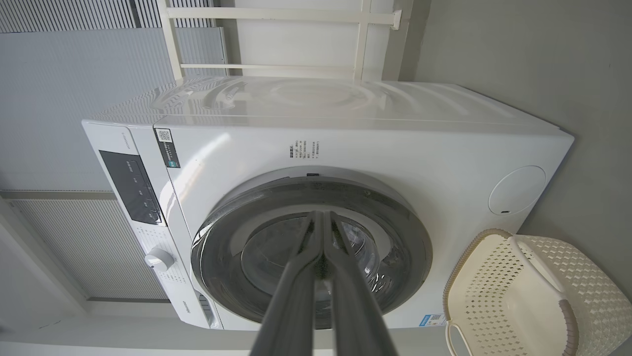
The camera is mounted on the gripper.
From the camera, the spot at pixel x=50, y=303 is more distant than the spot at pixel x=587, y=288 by 120.3 cm.
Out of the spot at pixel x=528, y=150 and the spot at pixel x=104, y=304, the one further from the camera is the spot at pixel x=104, y=304.
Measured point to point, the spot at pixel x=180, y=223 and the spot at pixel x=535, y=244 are 58.9 cm apart.
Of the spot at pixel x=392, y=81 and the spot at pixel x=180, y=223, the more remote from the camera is the spot at pixel x=392, y=81.
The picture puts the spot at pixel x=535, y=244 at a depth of 35.4 cm.
